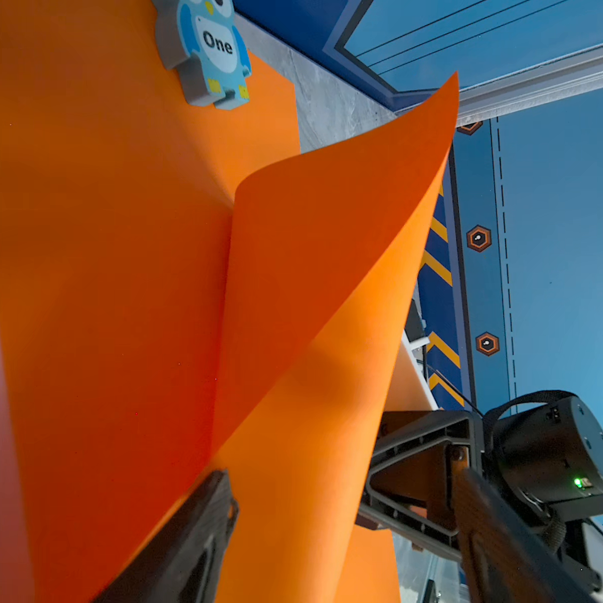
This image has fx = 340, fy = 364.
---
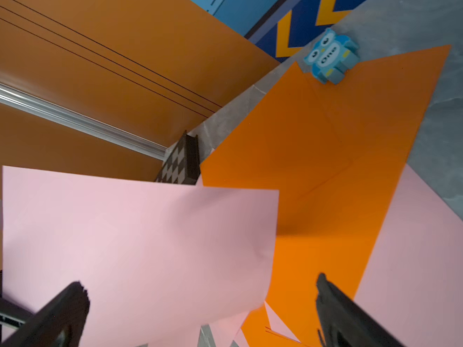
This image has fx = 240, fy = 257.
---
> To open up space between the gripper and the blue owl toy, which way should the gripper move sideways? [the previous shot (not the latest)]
right
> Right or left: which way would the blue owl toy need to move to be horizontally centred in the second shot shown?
left
